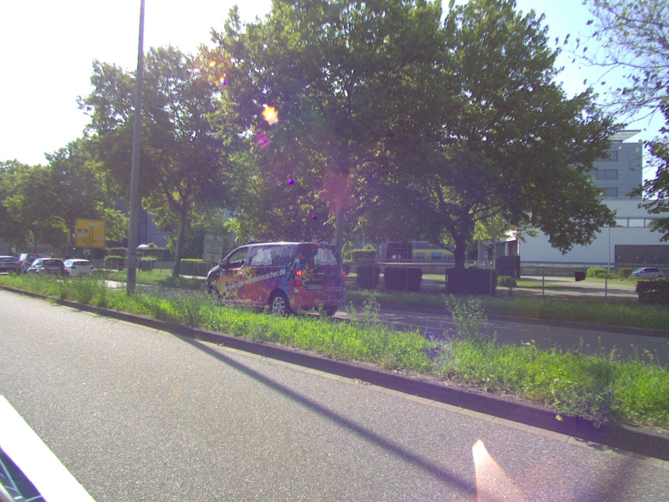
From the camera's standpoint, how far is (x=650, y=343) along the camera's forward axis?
27.3 feet

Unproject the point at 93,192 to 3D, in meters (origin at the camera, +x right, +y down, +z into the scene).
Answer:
(-25.26, -5.99, 44.68)

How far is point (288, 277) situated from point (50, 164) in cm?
4473

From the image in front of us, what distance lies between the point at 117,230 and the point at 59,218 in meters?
6.17

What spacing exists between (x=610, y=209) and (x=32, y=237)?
7521 cm

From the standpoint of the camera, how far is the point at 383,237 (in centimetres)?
2649

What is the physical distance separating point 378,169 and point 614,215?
502 inches

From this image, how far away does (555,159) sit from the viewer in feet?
63.1

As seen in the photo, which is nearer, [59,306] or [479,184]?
[59,306]

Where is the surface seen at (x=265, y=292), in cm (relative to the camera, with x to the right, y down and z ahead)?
(-173, 101, 1062)

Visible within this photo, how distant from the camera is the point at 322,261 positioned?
9.63m

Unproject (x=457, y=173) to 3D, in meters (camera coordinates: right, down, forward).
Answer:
(4.93, -3.01, 16.96)

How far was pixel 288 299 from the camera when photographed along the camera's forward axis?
10.1 m

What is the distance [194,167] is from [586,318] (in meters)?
21.9

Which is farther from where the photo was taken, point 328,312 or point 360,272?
point 360,272

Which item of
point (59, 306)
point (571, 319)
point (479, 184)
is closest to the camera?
point (571, 319)

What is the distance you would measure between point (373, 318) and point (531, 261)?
198 feet

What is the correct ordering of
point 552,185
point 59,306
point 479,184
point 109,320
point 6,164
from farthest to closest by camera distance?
point 6,164
point 552,185
point 479,184
point 59,306
point 109,320

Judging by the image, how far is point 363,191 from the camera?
2018 cm

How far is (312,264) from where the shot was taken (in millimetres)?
9618

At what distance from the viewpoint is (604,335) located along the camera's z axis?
9368mm

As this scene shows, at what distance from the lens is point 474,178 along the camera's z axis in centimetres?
1687
